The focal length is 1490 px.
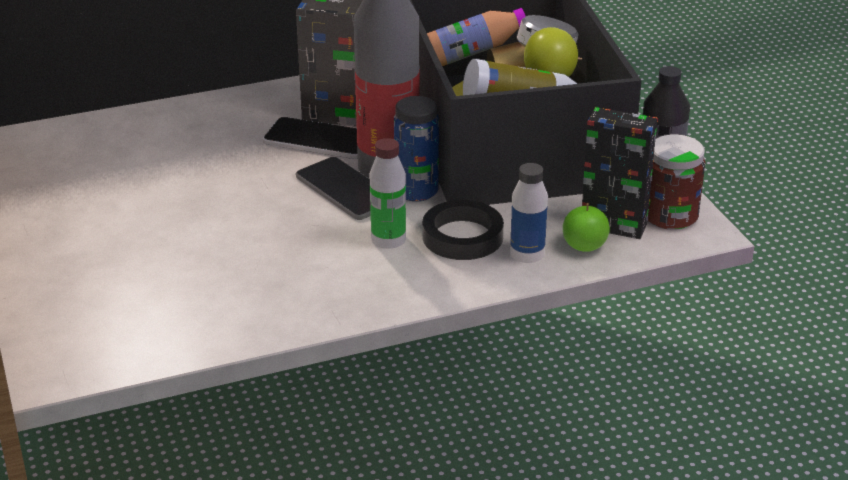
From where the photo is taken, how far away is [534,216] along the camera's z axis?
1886 mm

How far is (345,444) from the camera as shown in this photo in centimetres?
266.1

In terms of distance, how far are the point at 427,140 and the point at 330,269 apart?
225 millimetres

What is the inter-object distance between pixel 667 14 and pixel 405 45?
2275 millimetres

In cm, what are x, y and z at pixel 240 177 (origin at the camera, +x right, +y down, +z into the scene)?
(-25.9, -8.8, 210.0)

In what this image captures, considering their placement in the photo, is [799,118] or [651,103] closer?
[651,103]

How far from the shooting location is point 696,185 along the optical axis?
195.4 centimetres

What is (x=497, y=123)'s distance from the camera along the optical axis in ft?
6.46

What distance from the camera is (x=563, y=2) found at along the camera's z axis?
2.27m

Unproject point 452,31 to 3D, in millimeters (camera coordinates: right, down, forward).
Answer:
(42, -308, 2199)

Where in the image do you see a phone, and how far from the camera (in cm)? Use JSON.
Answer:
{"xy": [313, 137], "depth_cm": 217.6}

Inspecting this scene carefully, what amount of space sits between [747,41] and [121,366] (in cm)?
262.6

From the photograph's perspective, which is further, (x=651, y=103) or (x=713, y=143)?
(x=713, y=143)

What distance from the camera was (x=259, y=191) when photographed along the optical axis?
6.790ft

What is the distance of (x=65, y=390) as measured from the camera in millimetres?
1716

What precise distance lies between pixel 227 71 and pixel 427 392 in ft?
2.34

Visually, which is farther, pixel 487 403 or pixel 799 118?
pixel 799 118

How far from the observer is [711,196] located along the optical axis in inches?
131.51
